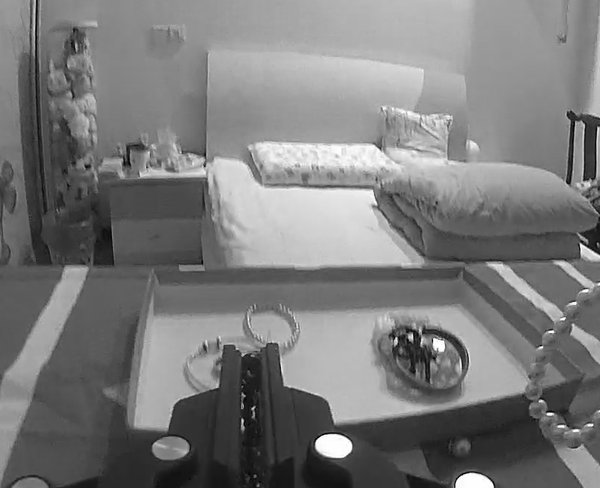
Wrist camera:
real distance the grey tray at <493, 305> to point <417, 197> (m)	1.06
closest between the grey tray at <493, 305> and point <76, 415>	point <76, 415>
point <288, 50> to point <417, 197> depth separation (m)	0.75
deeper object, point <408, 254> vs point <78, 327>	point <408, 254>
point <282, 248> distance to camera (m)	1.35
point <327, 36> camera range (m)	2.21
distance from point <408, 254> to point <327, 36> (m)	1.39
